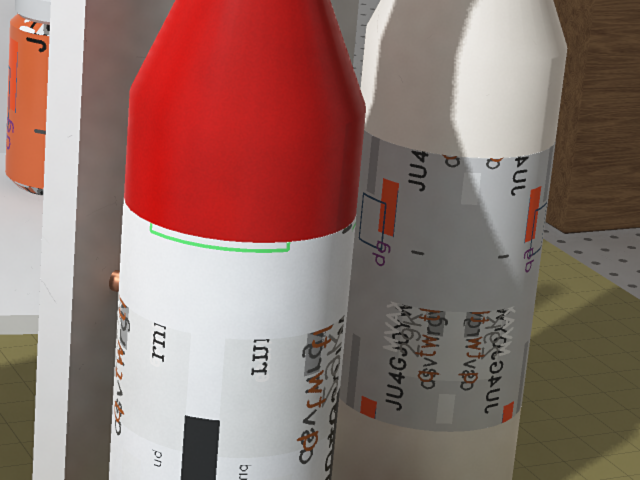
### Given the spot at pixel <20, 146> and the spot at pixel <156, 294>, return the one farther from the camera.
the spot at pixel <20, 146>

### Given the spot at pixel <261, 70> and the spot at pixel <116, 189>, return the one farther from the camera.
the spot at pixel <116, 189>

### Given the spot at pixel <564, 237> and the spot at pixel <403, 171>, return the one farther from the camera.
the spot at pixel <564, 237>

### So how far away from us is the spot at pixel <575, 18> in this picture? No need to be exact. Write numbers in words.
three hundred twenty-two centimetres

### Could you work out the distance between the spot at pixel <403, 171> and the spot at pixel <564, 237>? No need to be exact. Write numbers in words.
two hundred sixty centimetres

